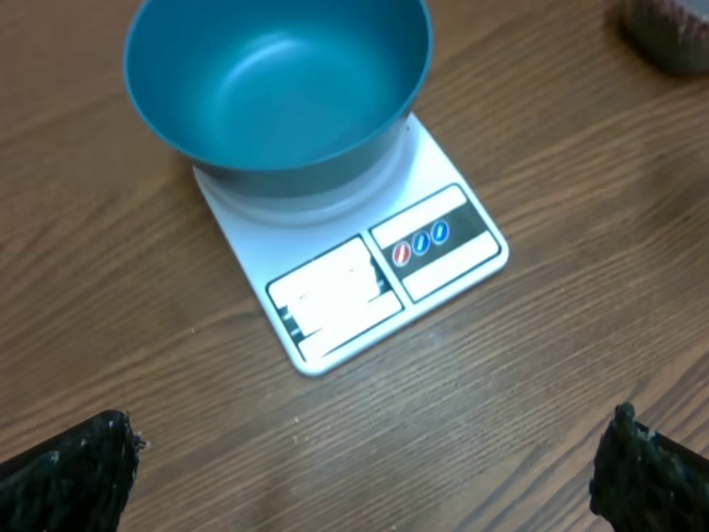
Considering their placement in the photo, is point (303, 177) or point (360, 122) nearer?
point (303, 177)

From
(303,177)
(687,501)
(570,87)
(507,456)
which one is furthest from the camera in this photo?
(570,87)

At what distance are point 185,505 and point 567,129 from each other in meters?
0.354

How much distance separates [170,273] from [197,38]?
0.491 ft

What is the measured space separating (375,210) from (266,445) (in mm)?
156

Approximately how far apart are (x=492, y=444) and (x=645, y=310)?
130 mm

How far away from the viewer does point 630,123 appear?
352 mm

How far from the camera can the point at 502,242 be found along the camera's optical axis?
306 millimetres

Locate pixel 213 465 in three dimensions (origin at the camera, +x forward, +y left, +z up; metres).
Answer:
(0.281, 0.081, -0.114)

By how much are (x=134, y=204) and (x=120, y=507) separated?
293 mm

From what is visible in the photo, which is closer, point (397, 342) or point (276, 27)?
point (397, 342)

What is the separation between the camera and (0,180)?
0.364 meters

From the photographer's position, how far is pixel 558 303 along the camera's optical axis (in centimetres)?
30.5

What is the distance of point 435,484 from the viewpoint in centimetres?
27.0

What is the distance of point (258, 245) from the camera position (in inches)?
12.07

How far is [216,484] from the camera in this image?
0.910ft

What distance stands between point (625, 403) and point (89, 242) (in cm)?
36.2

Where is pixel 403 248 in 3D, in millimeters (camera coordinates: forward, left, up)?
(304, -31, 11)

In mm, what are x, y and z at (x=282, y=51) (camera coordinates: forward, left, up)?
(331, 48, 145)

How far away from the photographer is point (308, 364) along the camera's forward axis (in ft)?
0.933

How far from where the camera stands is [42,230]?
1.138 feet

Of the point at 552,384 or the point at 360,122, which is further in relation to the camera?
the point at 360,122

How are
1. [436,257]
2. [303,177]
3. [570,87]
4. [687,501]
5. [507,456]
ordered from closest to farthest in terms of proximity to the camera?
[687,501] → [303,177] → [507,456] → [436,257] → [570,87]
